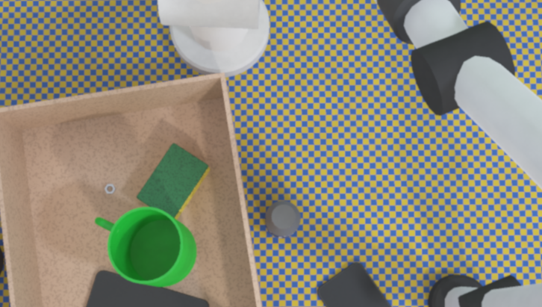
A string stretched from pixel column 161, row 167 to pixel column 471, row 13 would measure 49 centimeters.
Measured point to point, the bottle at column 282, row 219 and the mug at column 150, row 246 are 19 centimeters apart.
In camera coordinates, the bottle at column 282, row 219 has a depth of 99 centimeters.
